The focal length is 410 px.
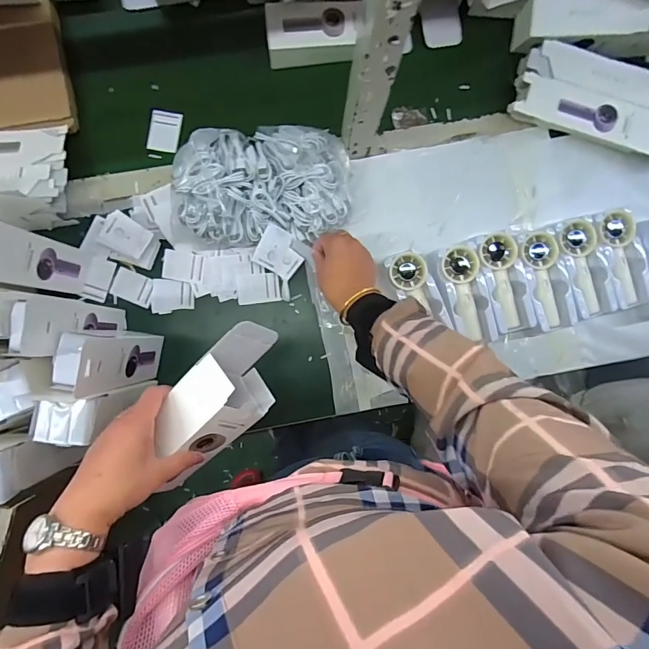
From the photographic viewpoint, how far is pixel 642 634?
0.140m

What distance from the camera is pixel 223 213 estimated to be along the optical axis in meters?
0.592

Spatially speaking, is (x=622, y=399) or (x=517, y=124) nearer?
(x=517, y=124)

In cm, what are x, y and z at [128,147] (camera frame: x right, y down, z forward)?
(-31.8, -28.7, 66.3)

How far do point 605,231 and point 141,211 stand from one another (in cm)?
73.4

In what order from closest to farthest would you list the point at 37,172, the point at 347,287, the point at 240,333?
the point at 240,333 → the point at 347,287 → the point at 37,172

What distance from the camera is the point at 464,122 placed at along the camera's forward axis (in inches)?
26.97

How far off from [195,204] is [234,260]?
0.329ft

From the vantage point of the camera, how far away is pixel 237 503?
1.356ft

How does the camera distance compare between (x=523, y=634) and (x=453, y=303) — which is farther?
(x=453, y=303)

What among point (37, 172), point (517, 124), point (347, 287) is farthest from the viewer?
point (517, 124)

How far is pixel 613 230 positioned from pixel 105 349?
2.466 feet

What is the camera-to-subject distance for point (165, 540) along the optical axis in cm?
43.6

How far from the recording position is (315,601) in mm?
179

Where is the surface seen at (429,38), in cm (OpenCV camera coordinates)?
(17.9, -48.7, 69.6)

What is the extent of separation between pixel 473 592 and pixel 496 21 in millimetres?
871

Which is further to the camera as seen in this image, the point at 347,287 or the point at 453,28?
the point at 453,28

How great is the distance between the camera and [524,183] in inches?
27.21

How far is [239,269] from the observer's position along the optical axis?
651 millimetres

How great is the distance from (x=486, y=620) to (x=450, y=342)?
0.267m

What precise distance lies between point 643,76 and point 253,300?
714 mm

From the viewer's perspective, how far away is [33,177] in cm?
61.0

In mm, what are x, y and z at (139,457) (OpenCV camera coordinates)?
(-180, 129, 397)
